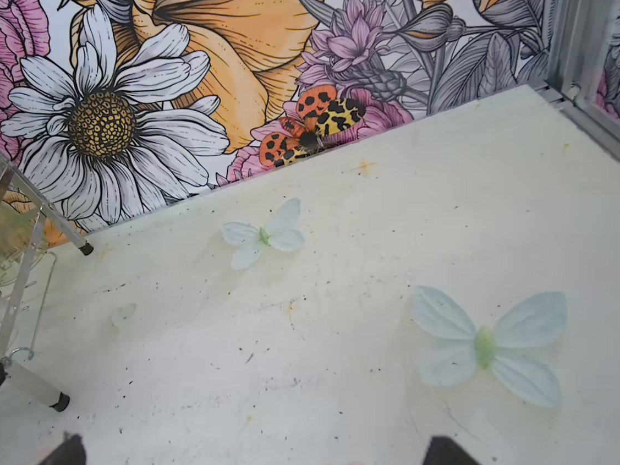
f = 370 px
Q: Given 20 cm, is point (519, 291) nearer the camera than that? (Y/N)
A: N
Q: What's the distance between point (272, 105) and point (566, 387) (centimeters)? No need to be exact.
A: That's roughly 40 cm.
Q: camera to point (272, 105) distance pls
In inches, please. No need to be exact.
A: It's about 19 in away.
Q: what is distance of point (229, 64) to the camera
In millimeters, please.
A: It's roughly 442 mm from the lens.
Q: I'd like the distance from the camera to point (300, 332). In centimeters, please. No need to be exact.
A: Point (300, 332) sits about 34 cm away.
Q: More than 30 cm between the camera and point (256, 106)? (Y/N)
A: Y
